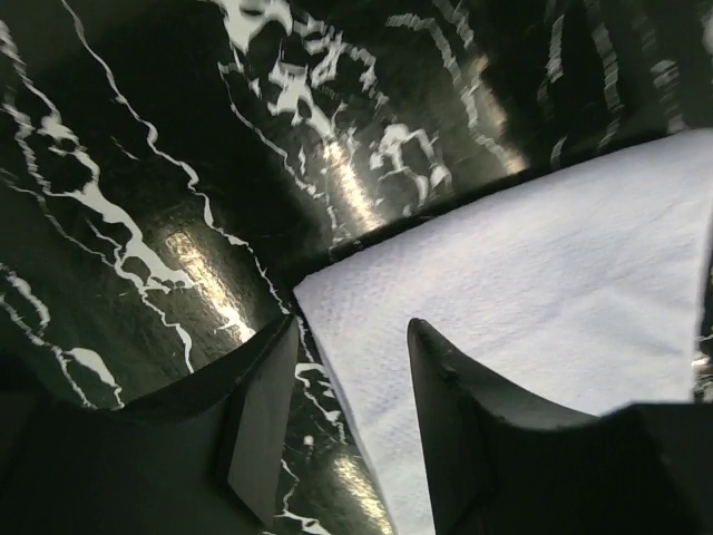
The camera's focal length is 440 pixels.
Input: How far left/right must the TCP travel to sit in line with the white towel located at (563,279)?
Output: right 4.8 inches
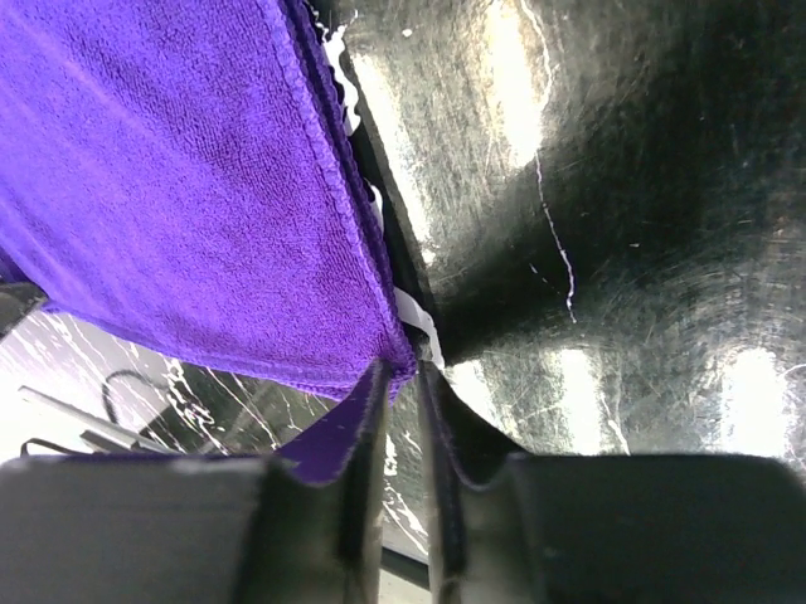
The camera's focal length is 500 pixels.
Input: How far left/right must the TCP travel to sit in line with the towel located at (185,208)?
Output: left 2.7 inches
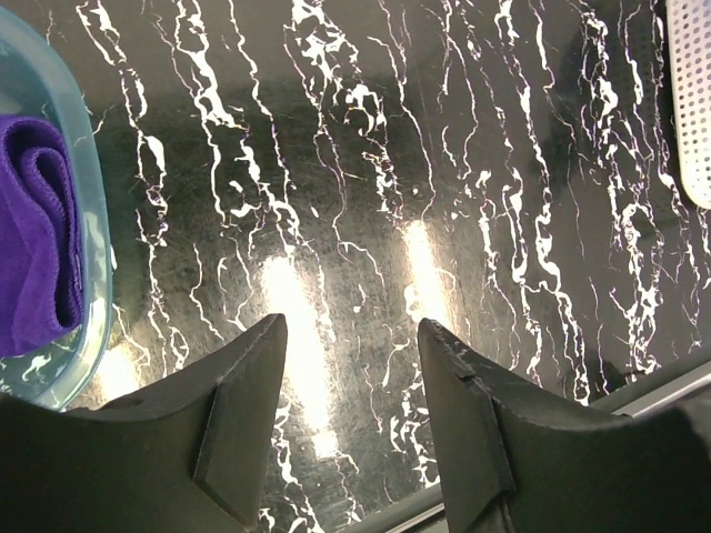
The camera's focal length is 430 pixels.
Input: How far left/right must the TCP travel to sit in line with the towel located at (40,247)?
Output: left 7.8 inches
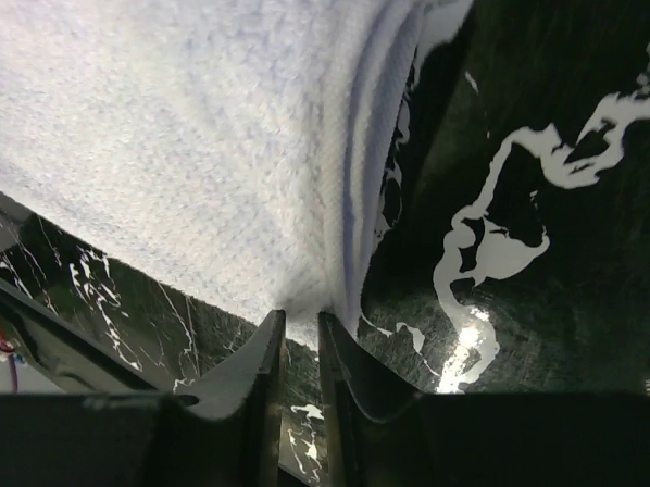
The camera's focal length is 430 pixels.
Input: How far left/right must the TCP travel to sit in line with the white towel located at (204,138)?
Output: left 1.2 inches
